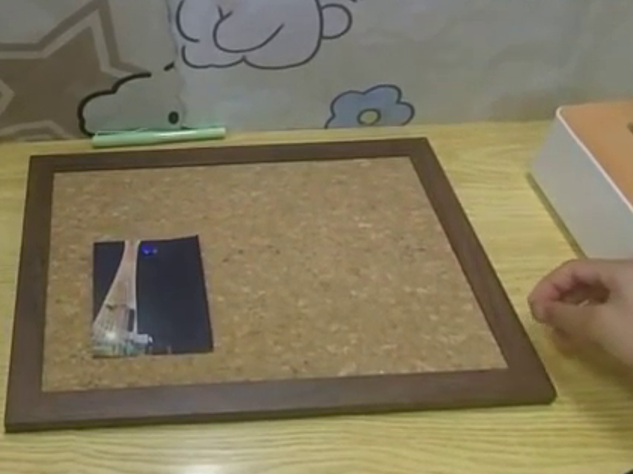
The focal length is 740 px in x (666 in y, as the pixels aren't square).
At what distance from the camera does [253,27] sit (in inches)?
26.38

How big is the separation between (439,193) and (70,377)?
1.267 ft

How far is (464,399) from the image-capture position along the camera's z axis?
0.605 meters

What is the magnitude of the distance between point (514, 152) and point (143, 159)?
375mm

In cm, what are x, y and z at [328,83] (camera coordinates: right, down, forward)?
(1.2, -17.0, 74.6)

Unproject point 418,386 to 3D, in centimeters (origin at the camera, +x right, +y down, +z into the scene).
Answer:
(7.0, 12.1, 60.1)

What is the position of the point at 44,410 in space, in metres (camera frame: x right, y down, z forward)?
(-0.196, 0.141, 0.530)

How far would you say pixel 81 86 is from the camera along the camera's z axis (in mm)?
682

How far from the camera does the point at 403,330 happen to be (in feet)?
2.065

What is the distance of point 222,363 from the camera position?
0.583 metres

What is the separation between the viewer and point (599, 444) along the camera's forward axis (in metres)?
0.605

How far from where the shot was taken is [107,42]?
25.55 inches

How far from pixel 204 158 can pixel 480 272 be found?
277 mm

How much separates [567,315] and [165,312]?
292 mm

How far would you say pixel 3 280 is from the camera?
594mm

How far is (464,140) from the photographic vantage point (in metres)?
0.802
